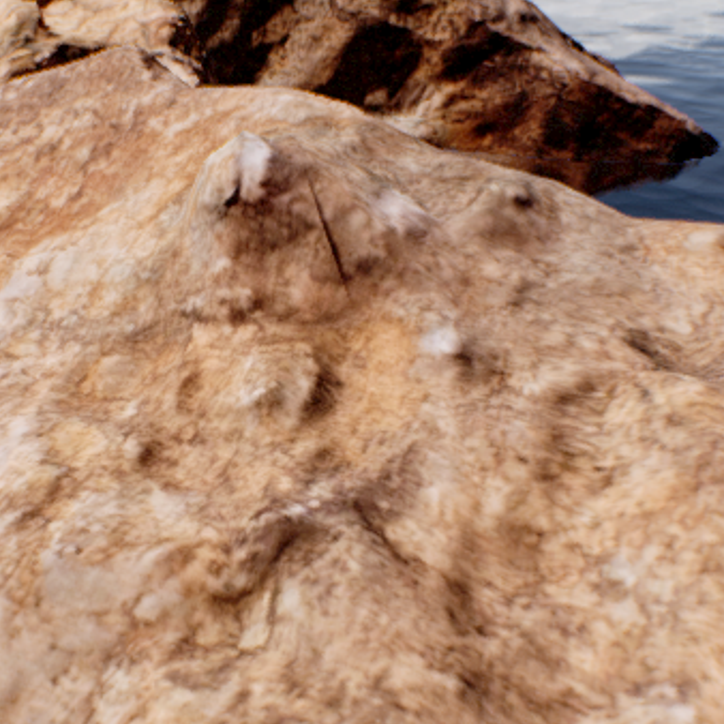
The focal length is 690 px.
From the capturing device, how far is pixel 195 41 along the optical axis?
103ft

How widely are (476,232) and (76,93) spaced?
12.4m

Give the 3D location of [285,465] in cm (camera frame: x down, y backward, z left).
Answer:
(164, -1066, 123)

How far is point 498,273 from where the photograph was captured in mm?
13655

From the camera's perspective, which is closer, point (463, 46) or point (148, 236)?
point (148, 236)

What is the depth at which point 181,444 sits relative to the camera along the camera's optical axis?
11280 millimetres

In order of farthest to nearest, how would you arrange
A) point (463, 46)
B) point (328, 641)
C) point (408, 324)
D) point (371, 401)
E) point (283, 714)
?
point (463, 46), point (408, 324), point (371, 401), point (328, 641), point (283, 714)

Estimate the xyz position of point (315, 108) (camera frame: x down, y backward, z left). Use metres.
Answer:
(-6.11, -16.94, 1.21)

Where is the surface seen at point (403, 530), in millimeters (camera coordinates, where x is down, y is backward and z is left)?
(2395, -9875, -539)

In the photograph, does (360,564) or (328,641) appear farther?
(360,564)

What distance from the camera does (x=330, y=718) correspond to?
739 cm

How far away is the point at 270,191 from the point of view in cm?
1305

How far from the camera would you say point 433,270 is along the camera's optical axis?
13.3 m

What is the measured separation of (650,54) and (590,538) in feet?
229

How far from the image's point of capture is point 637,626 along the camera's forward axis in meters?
9.01

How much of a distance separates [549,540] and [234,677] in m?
4.78

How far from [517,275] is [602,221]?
3.12 meters

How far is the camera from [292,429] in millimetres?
11370

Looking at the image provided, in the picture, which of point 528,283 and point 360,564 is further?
point 528,283

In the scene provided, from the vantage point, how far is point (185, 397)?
1194cm

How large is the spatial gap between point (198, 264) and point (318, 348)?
318 cm

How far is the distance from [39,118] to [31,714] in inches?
644

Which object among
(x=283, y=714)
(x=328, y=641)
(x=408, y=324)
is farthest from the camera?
(x=408, y=324)
